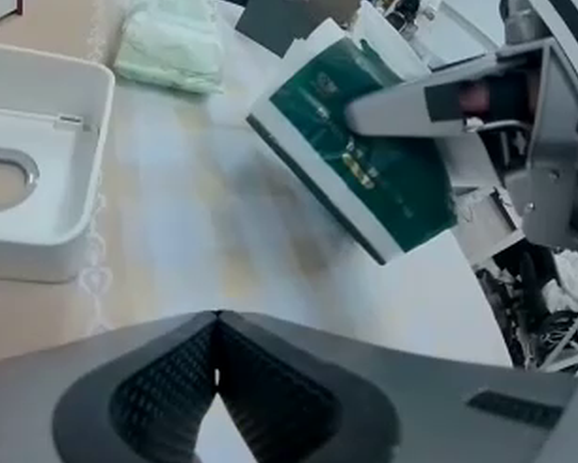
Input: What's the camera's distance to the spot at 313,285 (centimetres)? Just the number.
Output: 23.0
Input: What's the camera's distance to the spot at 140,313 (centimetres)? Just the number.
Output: 14.4
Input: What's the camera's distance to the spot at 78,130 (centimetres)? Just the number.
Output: 15.2
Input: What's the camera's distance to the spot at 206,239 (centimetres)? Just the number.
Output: 19.2
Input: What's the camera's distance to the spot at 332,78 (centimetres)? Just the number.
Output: 17.1
